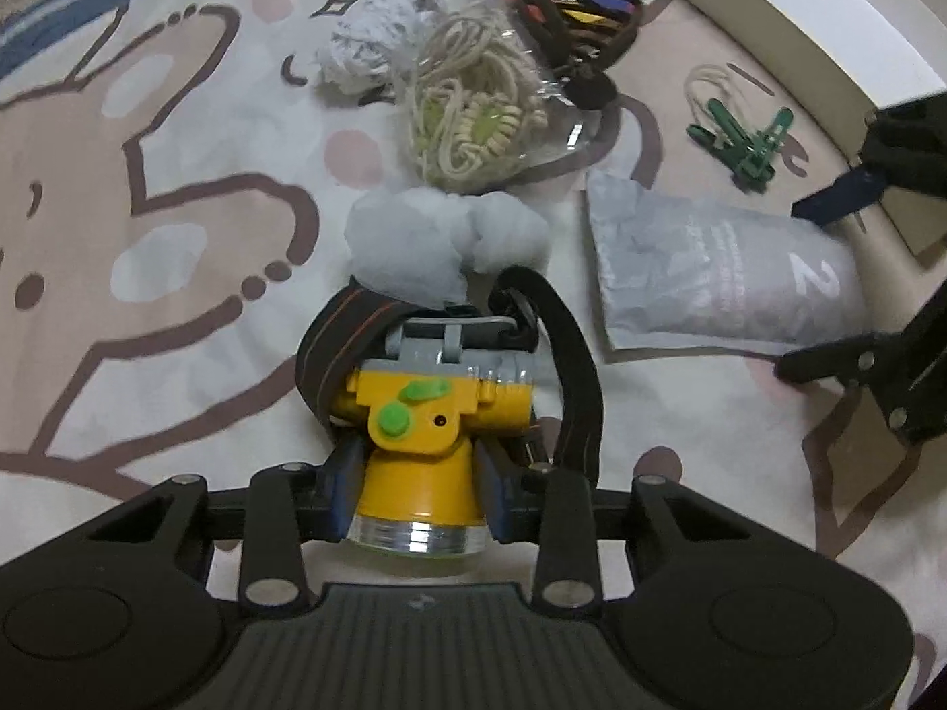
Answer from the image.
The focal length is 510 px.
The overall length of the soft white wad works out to 8 centimeters.
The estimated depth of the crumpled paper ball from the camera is 23 centimeters.
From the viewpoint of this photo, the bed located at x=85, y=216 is 25 centimeters away.
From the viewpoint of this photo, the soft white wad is 18 centimeters away.
